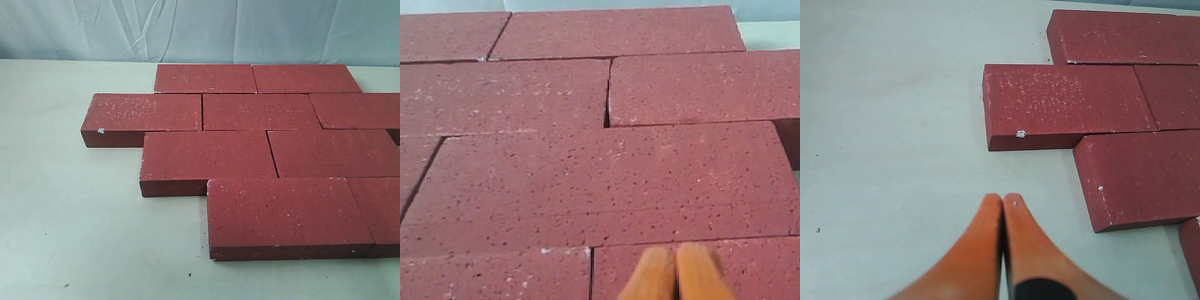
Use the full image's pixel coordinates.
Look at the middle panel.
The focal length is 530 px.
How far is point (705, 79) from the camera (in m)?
0.446
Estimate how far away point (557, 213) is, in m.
0.314
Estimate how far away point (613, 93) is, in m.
0.430
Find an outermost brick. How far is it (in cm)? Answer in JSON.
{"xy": [763, 91], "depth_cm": 42.7}
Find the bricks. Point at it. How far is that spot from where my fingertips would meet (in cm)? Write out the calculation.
Where the fingertips would meet: at (678, 284), depth ≈ 12.0 cm
Bricks: at (597, 182), depth ≈ 33.6 cm
Ahead = object depth - fingertip depth = 33.6 - 12.0 = 21.6 cm
Right of the fingertips ≈ -5.2 cm
Down from the fingertips ≈ -0.7 cm
Straight-line distance = √(ahead² + right² + down²) = √(21.6² + (-5.2)² + (-0.7)²) = 22.2 cm
